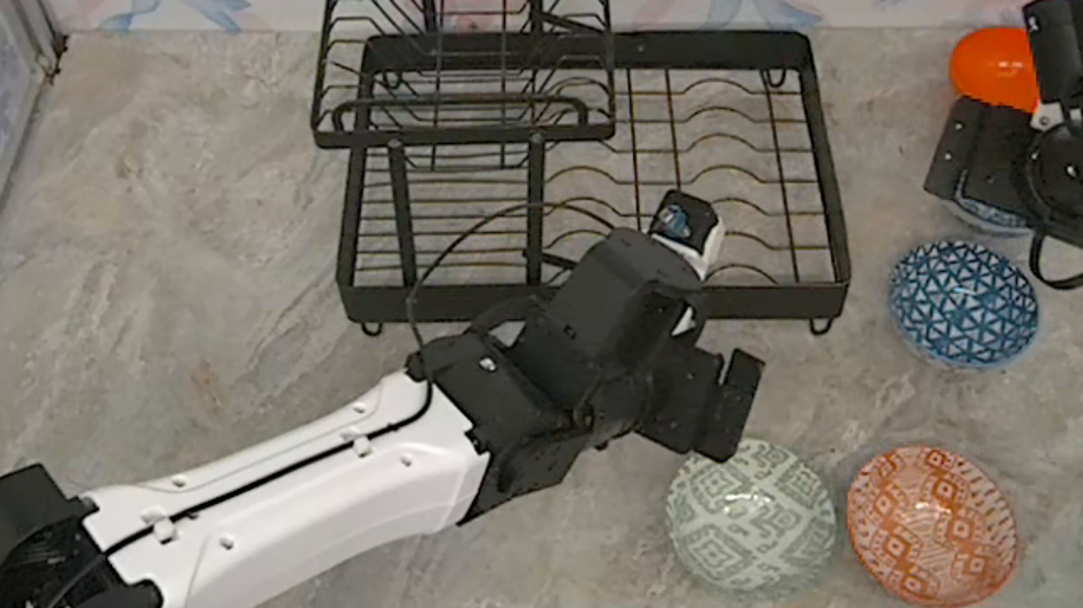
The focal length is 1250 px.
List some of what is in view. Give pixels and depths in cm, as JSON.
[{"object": "red patterned bowl", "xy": [932, 531], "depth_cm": 90.4}, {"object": "dark blue patterned bowl", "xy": [961, 306], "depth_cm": 102.2}]
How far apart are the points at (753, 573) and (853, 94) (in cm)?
48.5
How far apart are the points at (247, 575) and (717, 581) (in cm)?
47.3
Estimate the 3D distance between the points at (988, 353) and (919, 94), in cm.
29.2
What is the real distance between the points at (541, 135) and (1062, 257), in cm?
50.6
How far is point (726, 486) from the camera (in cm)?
91.4
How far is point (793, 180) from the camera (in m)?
1.121
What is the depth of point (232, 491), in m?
0.497
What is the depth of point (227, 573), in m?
0.475
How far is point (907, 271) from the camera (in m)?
1.004
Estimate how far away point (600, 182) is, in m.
1.104
